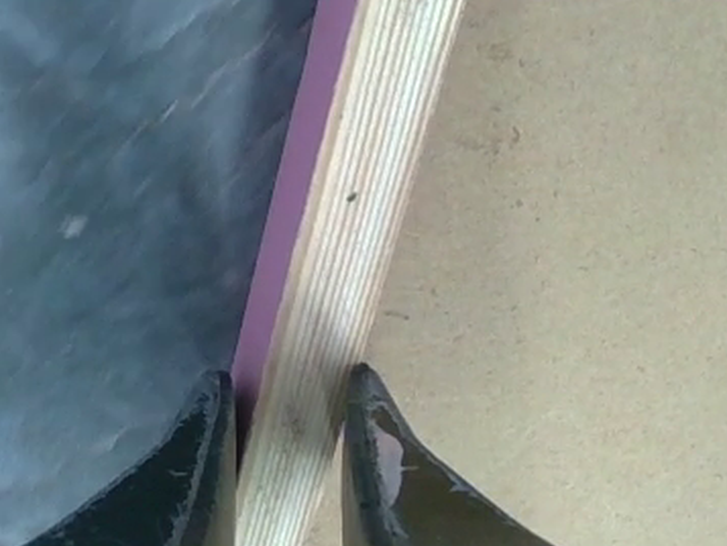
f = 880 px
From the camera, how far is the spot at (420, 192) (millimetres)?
153
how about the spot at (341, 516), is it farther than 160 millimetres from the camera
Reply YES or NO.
NO
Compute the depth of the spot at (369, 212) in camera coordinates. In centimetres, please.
13.1
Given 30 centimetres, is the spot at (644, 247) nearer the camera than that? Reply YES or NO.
YES
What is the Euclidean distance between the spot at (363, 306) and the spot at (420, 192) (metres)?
0.028
